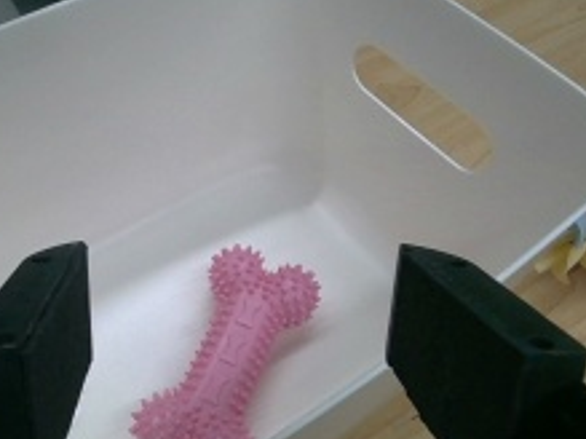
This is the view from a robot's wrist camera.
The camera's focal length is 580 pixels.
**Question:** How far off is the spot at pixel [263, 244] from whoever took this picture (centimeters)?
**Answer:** Its depth is about 33.9 centimeters.

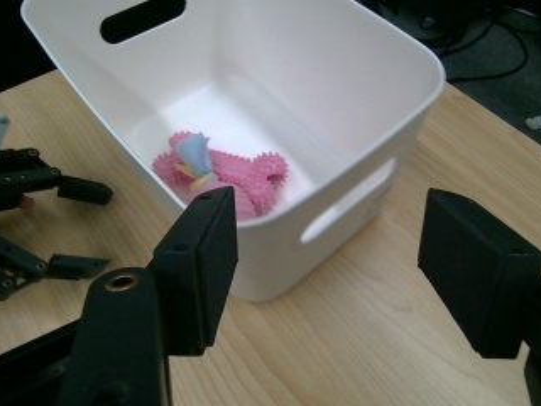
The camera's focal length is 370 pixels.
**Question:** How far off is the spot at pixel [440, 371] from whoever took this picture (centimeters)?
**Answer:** Its depth is about 25.9 centimeters.

